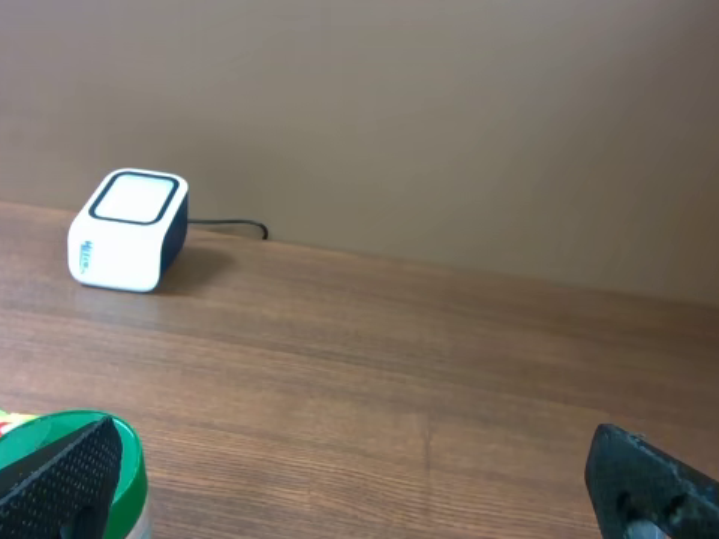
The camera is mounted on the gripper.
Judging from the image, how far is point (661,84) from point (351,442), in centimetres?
51.7 centimetres or so.
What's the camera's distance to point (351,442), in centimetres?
34.3 centimetres.
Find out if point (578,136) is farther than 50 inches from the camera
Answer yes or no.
no
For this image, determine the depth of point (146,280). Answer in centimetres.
Depth: 46.8 centimetres.
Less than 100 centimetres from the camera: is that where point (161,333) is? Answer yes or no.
yes
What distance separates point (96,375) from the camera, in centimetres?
36.4 centimetres, roughly.
